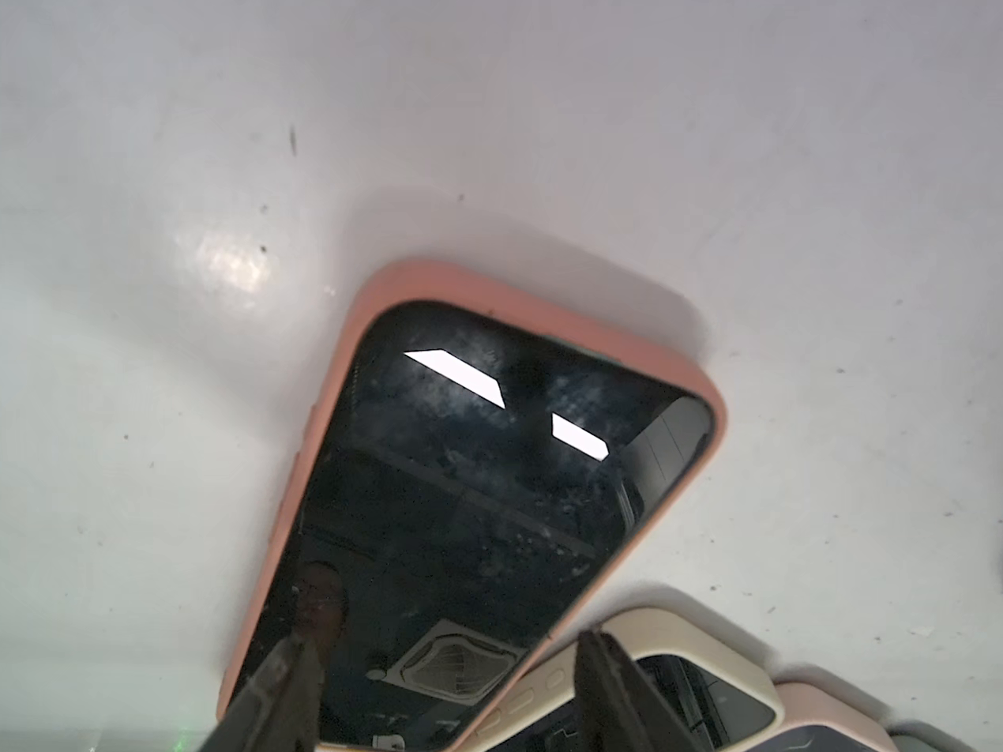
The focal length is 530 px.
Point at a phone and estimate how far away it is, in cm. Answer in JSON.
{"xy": [509, 434], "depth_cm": 9.8}
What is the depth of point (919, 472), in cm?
12.4
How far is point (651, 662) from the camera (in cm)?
14.7
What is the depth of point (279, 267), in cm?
8.9
